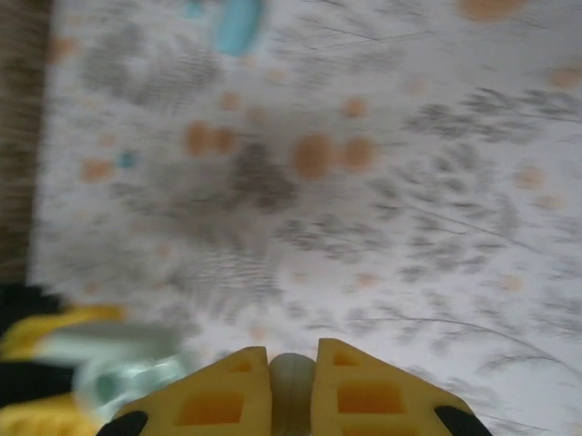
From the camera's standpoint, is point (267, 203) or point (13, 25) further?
point (13, 25)

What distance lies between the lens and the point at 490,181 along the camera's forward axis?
0.840ft

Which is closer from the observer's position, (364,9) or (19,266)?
(364,9)

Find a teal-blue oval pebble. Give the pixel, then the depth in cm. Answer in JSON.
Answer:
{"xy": [239, 21], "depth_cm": 35.3}

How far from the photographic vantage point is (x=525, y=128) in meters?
0.246

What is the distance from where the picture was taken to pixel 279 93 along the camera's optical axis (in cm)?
35.5

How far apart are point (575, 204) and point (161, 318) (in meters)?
0.398

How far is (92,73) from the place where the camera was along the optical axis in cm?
54.0

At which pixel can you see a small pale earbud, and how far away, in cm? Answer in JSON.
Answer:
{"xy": [291, 398], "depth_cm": 8.1}

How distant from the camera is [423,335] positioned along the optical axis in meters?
0.277

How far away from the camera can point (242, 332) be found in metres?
0.372

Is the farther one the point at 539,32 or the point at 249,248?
the point at 249,248

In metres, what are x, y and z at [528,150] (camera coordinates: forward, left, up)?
(0.245, -0.149, 0.043)

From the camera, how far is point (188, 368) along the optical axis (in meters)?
0.182

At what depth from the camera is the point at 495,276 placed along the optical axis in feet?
0.830

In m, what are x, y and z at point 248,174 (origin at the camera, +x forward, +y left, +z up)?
(0.373, 0.041, 0.042)

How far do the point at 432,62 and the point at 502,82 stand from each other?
50 millimetres

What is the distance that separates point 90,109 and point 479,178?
20.08 inches

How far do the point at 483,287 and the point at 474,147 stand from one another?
94 millimetres
